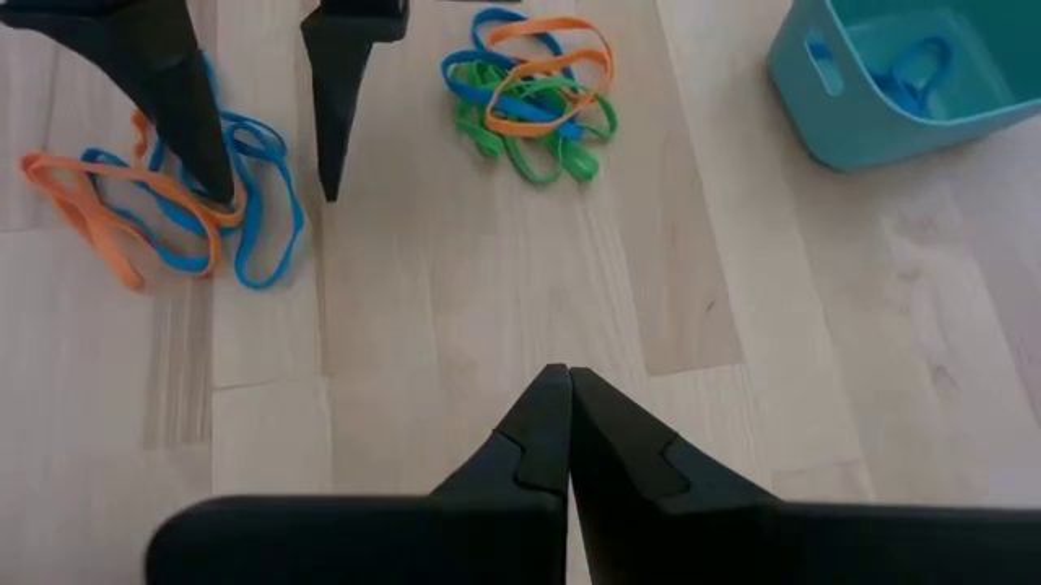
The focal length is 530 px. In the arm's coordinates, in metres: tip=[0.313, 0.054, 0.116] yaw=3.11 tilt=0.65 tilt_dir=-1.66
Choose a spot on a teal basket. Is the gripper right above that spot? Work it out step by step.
Teal basket: pixel (843, 39)
Spot straight below the gripper: (533, 421)
Offset right in the picture ≈ 0.130 m
Offset up in the picture ≈ 0.158 m
Picture right, in the arm's axes = (cos(yaw), sin(yaw)) = (cos(3.11), sin(3.11)) = (-1.000, 0.032)
Picture up, in the arm's axes = (-sin(yaw), cos(yaw)) = (-0.032, -1.000)
Move = offset right * picture right + offset up * picture up = 0.130 * (-1.000, 0.032) + 0.158 * (-0.032, -1.000) = (-0.135, -0.154) m
New position = tip + move = (0.313, 0.054) + (-0.135, -0.154) = (0.178, -0.100) m
Distance to move = sqrt((-0.135)^2 + (-0.154)^2) = 0.205 m
Lined up (within 0.02 m)? 0.205 >= 0.02, so no
